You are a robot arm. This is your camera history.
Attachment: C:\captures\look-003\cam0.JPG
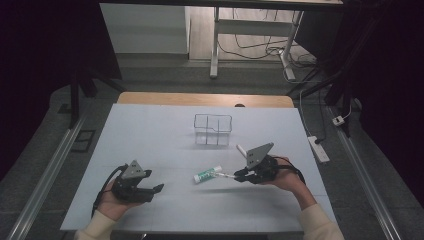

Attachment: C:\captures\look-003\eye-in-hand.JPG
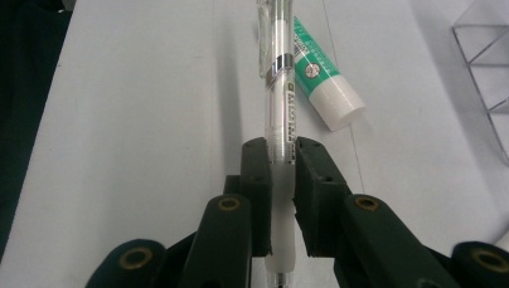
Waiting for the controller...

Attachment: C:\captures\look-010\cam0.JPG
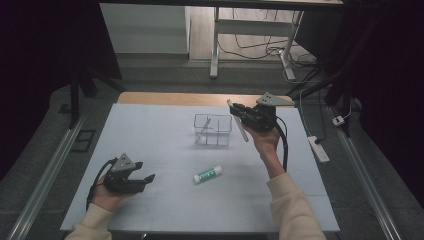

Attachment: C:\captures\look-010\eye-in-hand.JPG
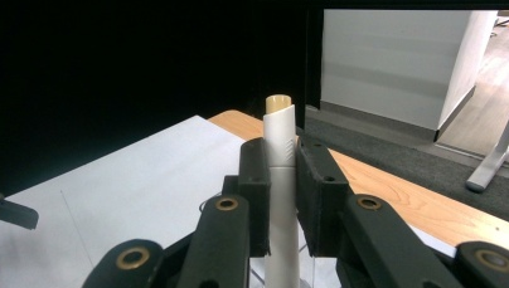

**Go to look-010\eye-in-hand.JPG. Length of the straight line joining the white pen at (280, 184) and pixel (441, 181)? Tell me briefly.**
Best guess: 58.6 inches.

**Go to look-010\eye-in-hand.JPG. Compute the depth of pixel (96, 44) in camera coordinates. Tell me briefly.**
Close to 33.1 inches.

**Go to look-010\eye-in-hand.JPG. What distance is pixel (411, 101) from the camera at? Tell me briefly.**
Around 60.2 inches.

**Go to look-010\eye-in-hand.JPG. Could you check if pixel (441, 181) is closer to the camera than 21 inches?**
Nope.

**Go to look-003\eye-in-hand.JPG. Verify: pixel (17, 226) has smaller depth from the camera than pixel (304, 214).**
Nope.

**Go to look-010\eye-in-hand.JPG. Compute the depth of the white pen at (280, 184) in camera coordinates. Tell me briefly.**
3.7 inches.

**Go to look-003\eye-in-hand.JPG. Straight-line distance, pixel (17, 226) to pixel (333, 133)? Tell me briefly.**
7.5 inches

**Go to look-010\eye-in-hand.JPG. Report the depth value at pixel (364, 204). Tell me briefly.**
2.8 inches from the camera.

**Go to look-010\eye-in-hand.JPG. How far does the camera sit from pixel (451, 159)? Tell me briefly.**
The camera is 55.5 inches from pixel (451, 159).

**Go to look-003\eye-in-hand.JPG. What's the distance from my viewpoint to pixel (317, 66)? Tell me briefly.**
I'd estimate 6.7 inches.

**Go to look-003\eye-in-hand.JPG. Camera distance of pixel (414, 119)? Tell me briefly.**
Close to 7.4 inches.

